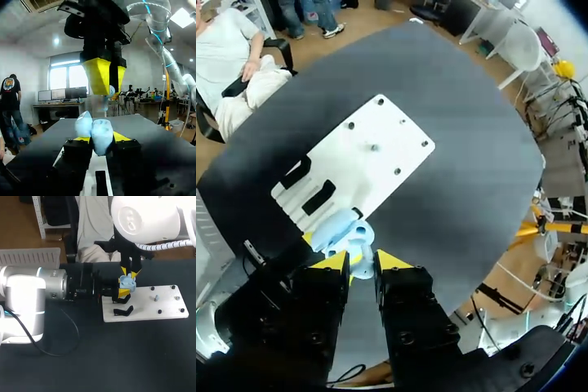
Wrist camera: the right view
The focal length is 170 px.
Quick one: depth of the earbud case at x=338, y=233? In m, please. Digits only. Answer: 0.139
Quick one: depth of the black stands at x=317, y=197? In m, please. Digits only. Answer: 0.263
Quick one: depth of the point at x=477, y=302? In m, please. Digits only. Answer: 1.173
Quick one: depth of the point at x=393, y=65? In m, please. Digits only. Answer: 0.333
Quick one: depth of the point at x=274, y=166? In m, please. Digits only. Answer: 0.273
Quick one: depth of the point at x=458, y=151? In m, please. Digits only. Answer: 0.353
